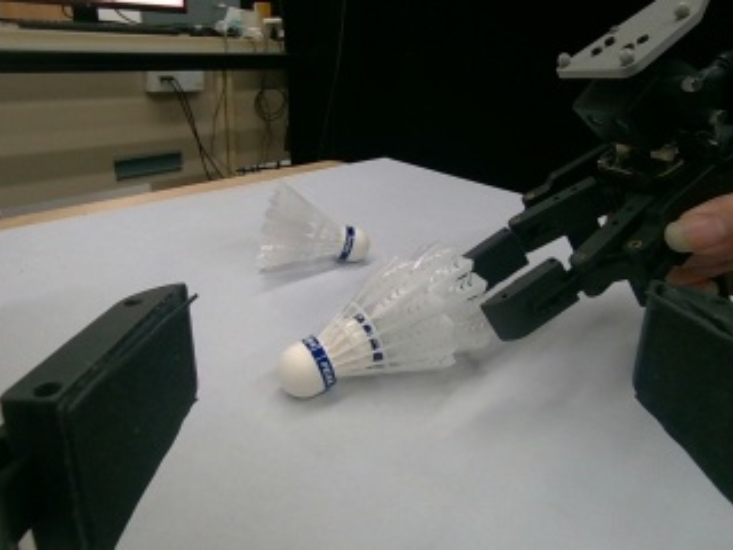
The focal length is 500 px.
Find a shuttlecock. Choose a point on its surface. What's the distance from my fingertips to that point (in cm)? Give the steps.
Where the fingertips would meet: pixel (402, 307), depth ≈ 11.4 cm
Shuttlecock: pixel (390, 328), depth ≈ 23.2 cm
Forward = object depth - fingertip depth = 23.2 - 11.4 = 11.8 cm
Right of the fingertips ≈ 0.4 cm
Down from the fingertips ≈ 1.8 cm
Straight-line distance = sqrt(forward^2 + right^2 + down^2) = sqrt(11.8^2 + 0.4^2 + 1.8^2) = 11.9 cm
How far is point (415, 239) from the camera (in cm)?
43.0
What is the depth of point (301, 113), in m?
1.529
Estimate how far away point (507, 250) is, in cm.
26.8
